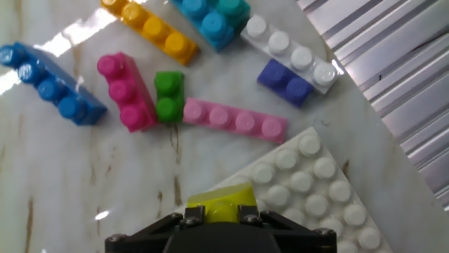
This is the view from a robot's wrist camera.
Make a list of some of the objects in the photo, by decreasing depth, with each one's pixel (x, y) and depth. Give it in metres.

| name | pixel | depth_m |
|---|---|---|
| ribbed metal panel | [396, 52] | 0.396 |
| green toy brick | [169, 86] | 0.371 |
| light pink toy brick | [196, 112] | 0.369 |
| white studded baseplate | [277, 43] | 0.365 |
| white studded baseplate | [299, 180] | 0.362 |
| blue toy brick | [279, 79] | 0.362 |
| blue toy brick | [74, 102] | 0.361 |
| light pink toy brick | [127, 86] | 0.359 |
| blue toy brick | [212, 25] | 0.349 |

